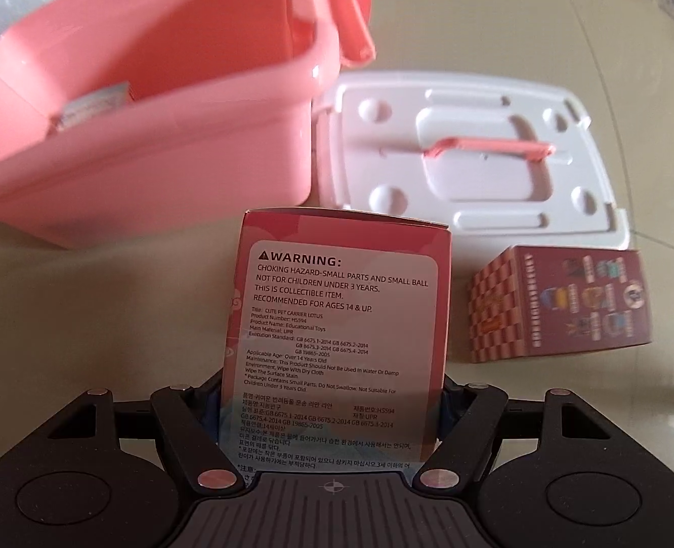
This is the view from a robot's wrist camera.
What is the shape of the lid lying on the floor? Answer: The lid is rectangular with rounded corners.
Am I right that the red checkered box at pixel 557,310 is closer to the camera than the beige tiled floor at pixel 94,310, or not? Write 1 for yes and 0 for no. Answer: 1
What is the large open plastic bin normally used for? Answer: Storing household items
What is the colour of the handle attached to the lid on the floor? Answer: The handle on the lid is pink.
